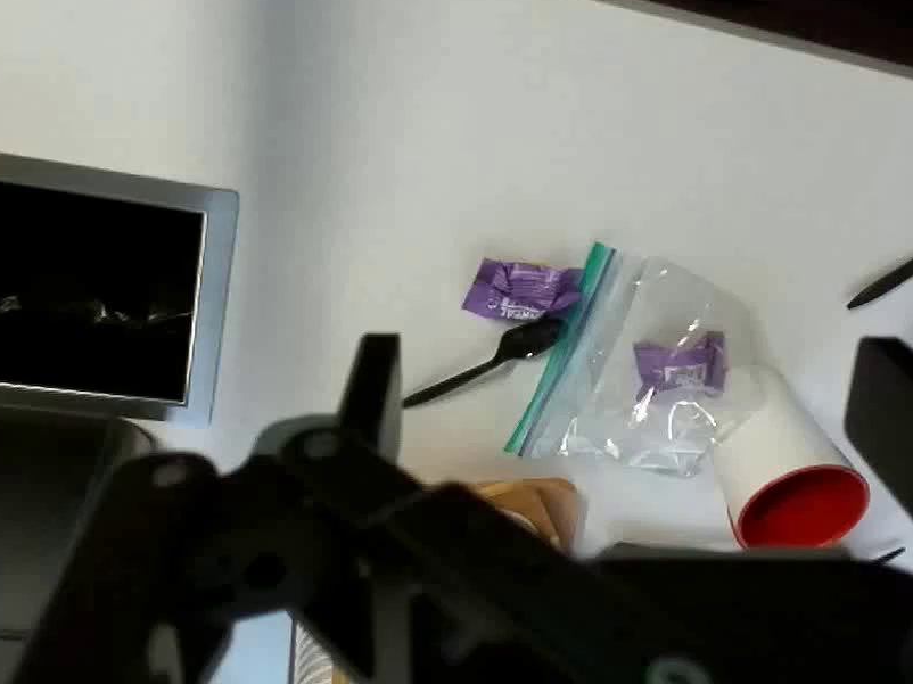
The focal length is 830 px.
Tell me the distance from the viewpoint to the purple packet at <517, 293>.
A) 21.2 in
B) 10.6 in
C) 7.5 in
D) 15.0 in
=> A
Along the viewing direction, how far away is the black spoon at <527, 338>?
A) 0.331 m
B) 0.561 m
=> B
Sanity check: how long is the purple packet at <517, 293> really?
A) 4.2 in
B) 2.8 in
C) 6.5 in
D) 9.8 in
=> B
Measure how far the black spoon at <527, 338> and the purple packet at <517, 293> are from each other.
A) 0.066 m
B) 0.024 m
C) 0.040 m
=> C
